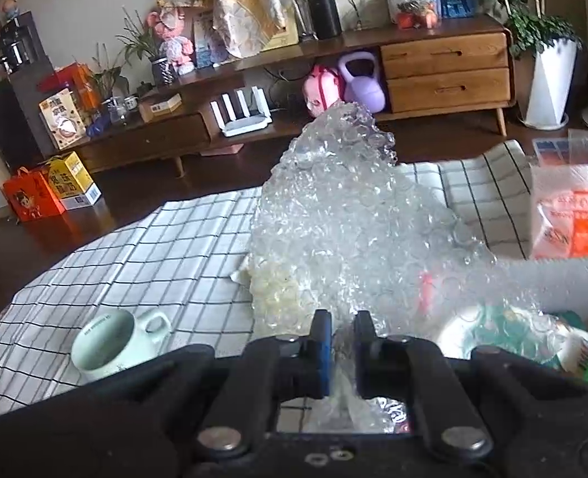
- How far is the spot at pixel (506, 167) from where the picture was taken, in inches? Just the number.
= 20.9
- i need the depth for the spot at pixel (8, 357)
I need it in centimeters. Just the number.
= 53.4
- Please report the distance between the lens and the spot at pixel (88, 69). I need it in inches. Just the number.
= 85.2
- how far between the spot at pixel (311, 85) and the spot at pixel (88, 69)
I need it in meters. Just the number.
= 1.495
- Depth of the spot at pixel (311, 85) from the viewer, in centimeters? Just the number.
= 166.0
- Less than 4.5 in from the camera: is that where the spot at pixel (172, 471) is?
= yes
